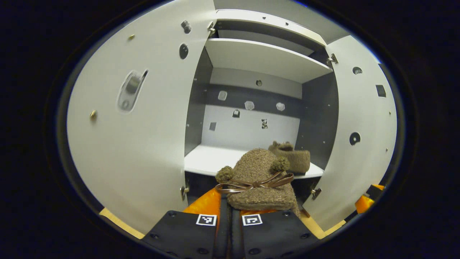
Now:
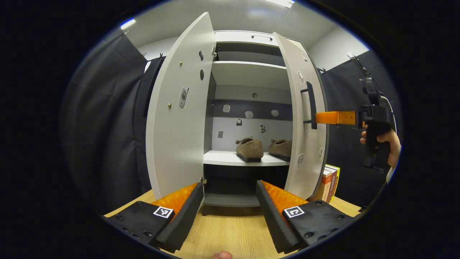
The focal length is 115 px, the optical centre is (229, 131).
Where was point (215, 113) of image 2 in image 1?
[208, 101]
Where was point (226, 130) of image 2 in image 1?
[220, 122]
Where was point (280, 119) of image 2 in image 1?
[286, 115]
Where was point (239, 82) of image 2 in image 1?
[241, 66]
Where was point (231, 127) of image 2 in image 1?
[227, 118]
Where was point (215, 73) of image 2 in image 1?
[211, 52]
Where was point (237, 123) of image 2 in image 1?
[233, 114]
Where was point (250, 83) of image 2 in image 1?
[255, 68]
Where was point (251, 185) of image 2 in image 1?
hidden
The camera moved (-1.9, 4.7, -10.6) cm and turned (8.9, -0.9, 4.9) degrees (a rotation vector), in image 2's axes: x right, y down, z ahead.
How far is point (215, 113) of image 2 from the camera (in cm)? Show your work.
In image 1: (208, 101)
Lens distortion: too large to triangulate
Depth ≈ 69.0 cm
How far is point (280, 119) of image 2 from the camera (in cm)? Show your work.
In image 1: (286, 115)
Lens distortion: too large to triangulate
Depth ≈ 69.9 cm
